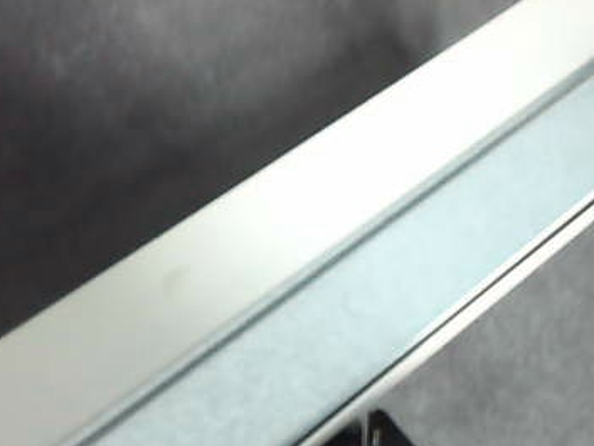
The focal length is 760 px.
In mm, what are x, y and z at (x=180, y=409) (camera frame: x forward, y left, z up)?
(110, 16, -27)

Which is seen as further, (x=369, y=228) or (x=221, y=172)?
(x=221, y=172)

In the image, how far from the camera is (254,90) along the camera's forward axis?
0.711 ft

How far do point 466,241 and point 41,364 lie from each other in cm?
6.7

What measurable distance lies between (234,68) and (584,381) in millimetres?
132

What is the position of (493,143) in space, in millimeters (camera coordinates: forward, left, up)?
(128, -34, 14)

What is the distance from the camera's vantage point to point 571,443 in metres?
0.203

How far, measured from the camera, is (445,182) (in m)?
0.125

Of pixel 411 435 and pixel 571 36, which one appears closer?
pixel 571 36

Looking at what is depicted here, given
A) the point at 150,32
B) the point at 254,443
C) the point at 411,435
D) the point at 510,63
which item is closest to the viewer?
the point at 254,443

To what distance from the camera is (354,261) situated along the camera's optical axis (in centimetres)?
11.9

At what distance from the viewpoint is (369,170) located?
0.127 m

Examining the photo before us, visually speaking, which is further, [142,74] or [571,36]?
[142,74]

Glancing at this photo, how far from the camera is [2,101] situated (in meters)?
0.205

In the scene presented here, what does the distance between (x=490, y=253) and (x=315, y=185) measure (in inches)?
1.20

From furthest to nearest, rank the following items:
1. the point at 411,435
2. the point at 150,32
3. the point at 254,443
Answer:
the point at 150,32 > the point at 411,435 > the point at 254,443

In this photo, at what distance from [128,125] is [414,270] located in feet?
0.376

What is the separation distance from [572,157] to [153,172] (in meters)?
0.115

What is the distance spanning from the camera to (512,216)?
12.2cm

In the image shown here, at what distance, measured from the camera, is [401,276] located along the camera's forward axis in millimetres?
118

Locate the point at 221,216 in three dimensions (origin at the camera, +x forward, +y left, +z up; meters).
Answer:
(0.125, 0.012, 0.001)

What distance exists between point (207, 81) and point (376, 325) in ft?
0.394

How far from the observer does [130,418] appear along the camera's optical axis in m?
0.109
